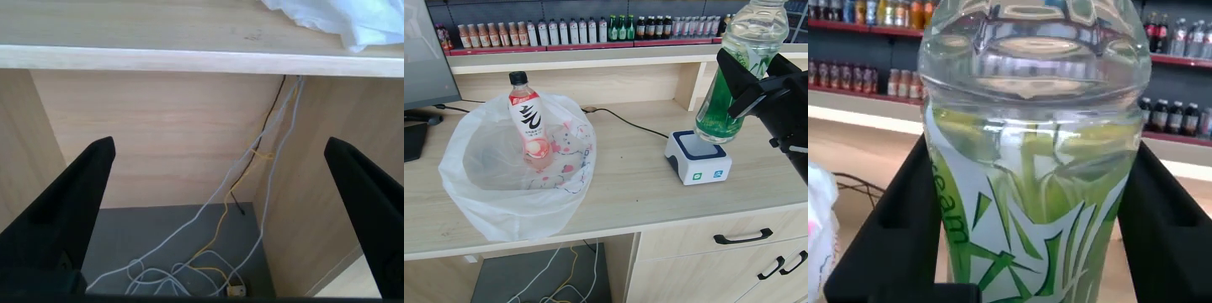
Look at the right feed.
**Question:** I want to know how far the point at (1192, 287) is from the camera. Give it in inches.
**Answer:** 2.6 inches.

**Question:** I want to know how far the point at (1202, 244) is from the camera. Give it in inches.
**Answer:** 2.9 inches.

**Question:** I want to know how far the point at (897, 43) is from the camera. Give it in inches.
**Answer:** 70.8 inches.

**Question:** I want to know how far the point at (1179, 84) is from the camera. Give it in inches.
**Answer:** 66.3 inches.

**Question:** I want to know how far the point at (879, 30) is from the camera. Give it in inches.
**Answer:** 65.6 inches.

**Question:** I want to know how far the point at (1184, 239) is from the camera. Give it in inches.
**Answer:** 3.0 inches.

